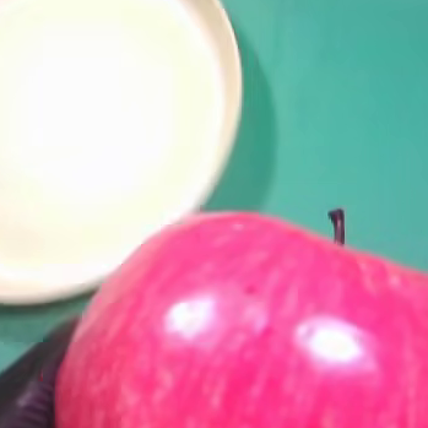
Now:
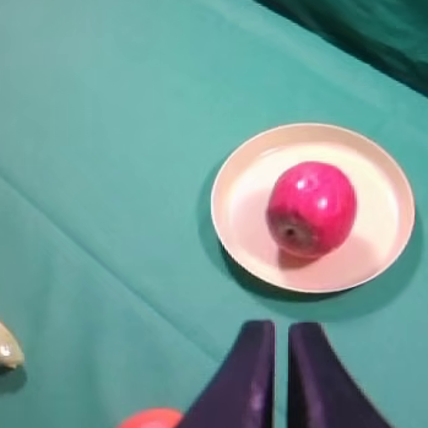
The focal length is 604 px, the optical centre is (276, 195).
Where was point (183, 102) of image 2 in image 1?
out of view
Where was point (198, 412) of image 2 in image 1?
on the gripper
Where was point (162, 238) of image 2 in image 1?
out of view
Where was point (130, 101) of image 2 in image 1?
out of view
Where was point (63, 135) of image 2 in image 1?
out of view
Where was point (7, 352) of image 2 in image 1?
out of view
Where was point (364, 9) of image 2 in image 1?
out of view
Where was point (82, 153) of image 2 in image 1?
out of view
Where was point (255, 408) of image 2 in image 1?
on the gripper
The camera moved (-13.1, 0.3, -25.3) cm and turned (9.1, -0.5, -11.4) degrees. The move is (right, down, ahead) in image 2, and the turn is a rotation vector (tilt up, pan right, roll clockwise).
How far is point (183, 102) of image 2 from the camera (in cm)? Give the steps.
In image 1: out of view, so can't triangulate
Estimated depth ≈ 64.1 cm
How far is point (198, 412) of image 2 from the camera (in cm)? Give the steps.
In image 1: it moves with the camera, so can't triangulate
Estimated depth ≈ 8.4 cm
